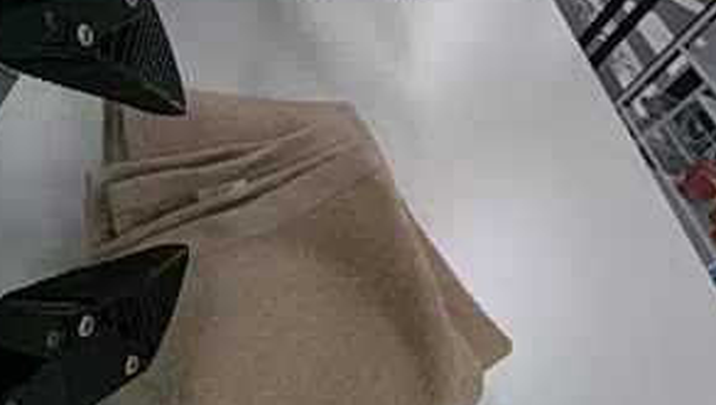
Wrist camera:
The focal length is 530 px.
What's the difference between how far pixel (366,23) is and how far the towel near (300,315) is from the camera? (in m)
~0.260 metres.
In this picture, how far from the camera is pixel (670,160)? (in m)
~1.991 metres.
Report the depth value at pixel (422,298). (in m)
~0.281 metres.
